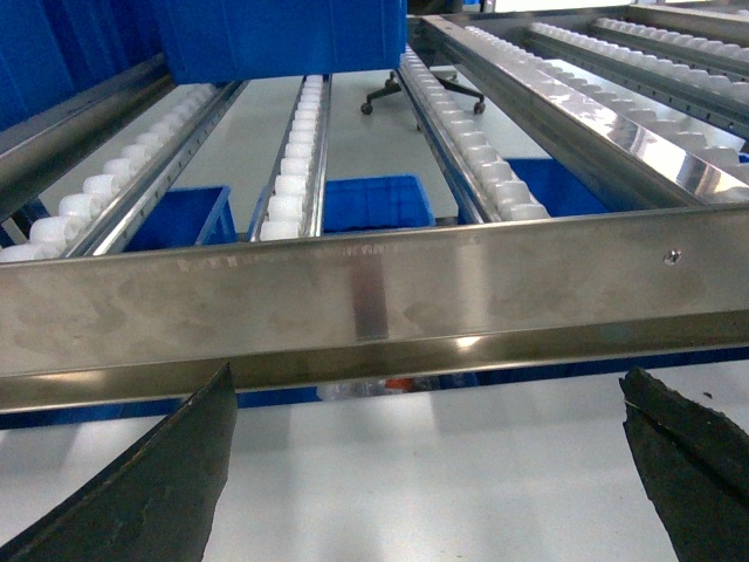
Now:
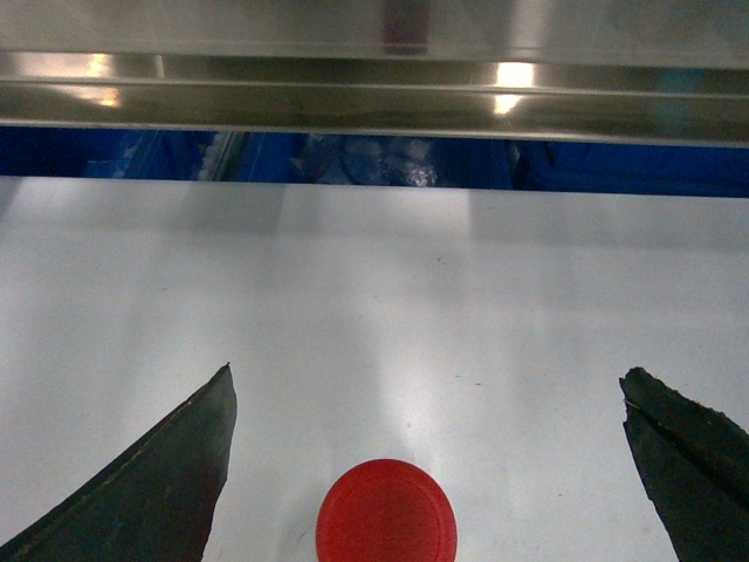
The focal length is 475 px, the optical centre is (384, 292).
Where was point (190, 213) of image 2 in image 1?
hidden
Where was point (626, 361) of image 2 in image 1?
[570, 520]
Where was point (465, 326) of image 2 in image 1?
[442, 507]
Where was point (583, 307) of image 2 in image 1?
[529, 478]
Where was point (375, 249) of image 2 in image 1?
[365, 452]
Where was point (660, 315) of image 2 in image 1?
[587, 476]
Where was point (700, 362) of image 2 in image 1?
[623, 511]
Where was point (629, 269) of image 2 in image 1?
[557, 441]
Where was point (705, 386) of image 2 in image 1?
[631, 531]
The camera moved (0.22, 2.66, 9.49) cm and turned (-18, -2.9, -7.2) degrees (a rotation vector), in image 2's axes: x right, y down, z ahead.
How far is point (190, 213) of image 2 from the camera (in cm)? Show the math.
Match in image 1: hidden, so can't triangulate
Depth by eye ≈ 27.0 cm
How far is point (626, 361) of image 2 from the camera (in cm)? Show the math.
Match in image 1: (570, 520)
Lens distortion: small
With the camera's turn undone = (570, 520) rotated by (18, 2.9, 7.2) degrees = (560, 379)
Parallax in x = 560 - 626 = -66 px
Pixels from centre = 560 - 384 = 176 px
Depth = (focal length × move right - pixels from centre × move ahead) / parallax = (475 × 0.22 - 176 × 9.49) / (-66) = (104.5 - 1670.24) / (-66) = -1565.74 / (-66) = 23.7 cm
